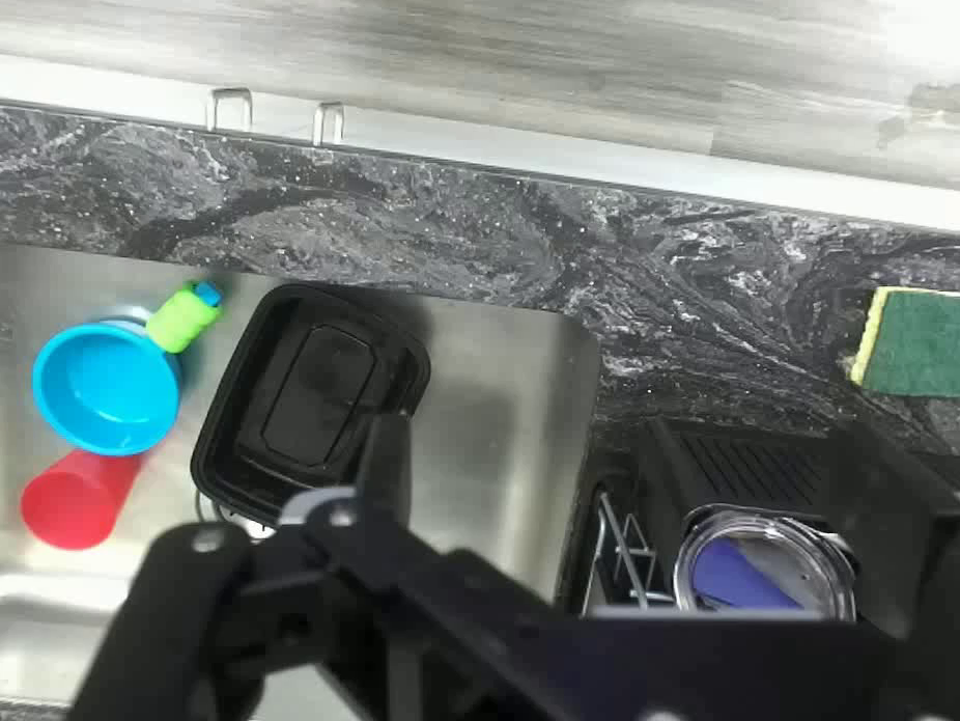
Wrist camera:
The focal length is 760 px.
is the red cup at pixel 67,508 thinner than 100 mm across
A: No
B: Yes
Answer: B
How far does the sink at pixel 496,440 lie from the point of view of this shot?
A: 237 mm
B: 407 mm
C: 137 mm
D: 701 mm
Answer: D
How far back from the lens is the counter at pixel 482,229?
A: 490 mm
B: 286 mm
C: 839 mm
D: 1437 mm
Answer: A
